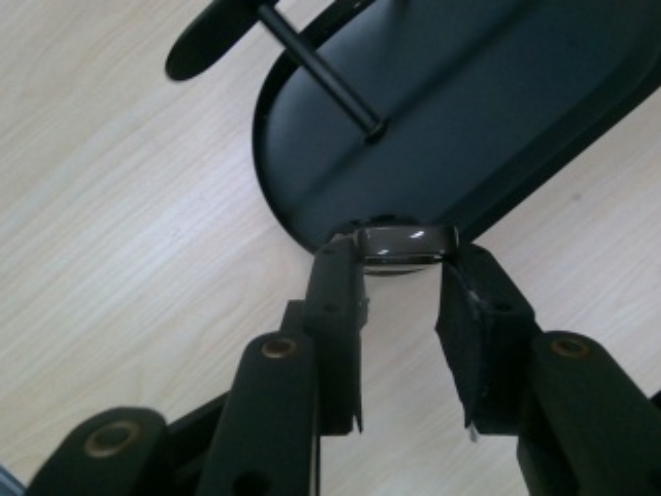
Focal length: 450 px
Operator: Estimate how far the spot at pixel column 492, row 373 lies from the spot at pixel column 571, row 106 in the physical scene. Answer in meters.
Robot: ~0.262 meters
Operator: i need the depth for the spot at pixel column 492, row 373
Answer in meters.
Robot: That's 0.076 meters.
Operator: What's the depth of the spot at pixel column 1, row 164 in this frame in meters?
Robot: Looks like 0.281 meters.
